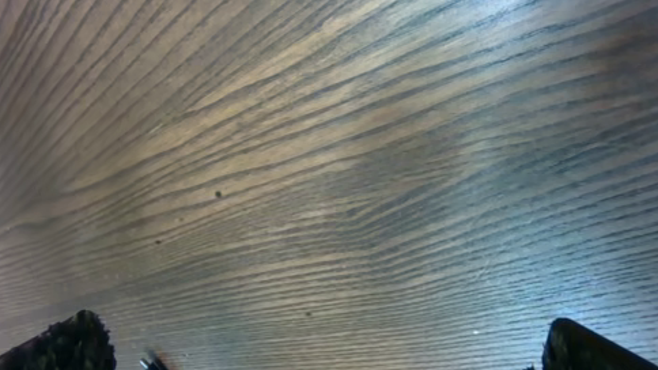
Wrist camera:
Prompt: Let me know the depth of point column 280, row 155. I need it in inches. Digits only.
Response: 7.9

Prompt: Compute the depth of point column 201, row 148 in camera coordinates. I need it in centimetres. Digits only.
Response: 21.9

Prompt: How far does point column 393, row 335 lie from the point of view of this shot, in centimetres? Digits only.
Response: 21.0

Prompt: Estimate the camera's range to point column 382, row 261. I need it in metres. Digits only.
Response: 0.197

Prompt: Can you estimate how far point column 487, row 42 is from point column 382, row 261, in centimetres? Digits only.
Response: 10.1

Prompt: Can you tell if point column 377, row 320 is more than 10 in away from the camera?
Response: No

